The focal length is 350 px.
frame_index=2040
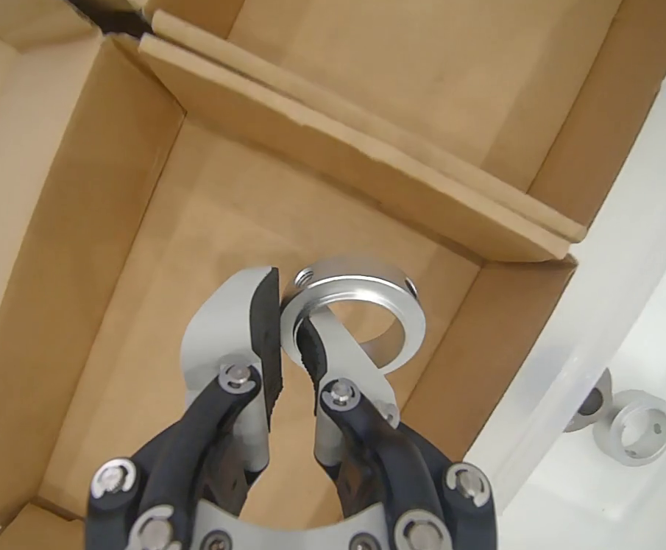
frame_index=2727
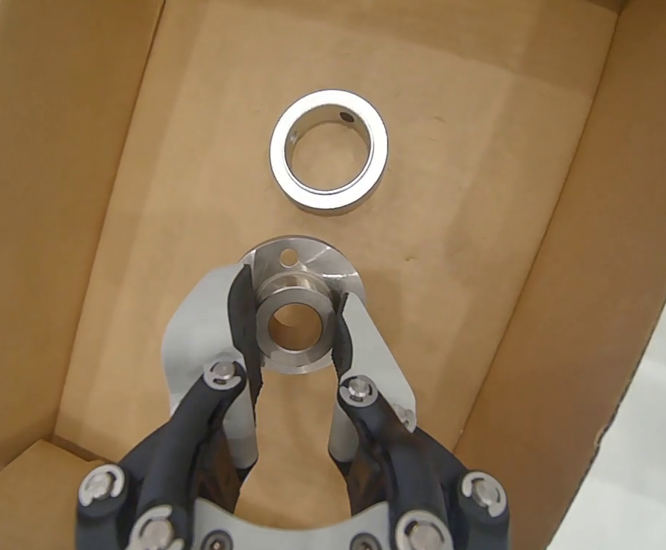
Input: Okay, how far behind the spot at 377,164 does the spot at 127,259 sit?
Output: 0.9 inches
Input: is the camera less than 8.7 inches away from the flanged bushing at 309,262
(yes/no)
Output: yes
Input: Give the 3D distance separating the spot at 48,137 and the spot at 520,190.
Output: 8.1 inches
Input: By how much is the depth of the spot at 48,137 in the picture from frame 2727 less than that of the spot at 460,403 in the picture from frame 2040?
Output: 1.8 inches
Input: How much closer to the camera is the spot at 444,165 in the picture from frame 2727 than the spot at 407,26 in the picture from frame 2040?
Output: 2.3 inches
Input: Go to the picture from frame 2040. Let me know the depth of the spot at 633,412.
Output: 9.2 inches
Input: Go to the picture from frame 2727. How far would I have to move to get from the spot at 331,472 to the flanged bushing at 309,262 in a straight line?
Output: 4.1 inches
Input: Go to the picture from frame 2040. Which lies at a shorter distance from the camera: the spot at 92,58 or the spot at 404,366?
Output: the spot at 92,58
